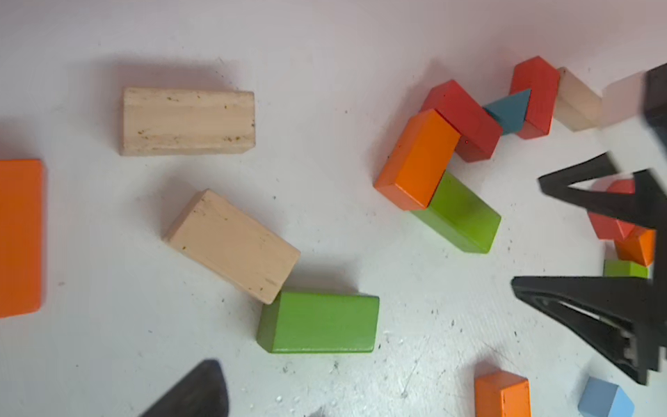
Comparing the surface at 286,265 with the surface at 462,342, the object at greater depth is the surface at 462,342.
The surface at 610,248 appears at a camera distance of 421 mm.
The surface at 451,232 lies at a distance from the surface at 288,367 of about 127 mm.
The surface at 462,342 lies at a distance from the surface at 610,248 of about 193 mm.
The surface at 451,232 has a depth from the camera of 326 mm.
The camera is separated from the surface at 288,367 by 303 mm.
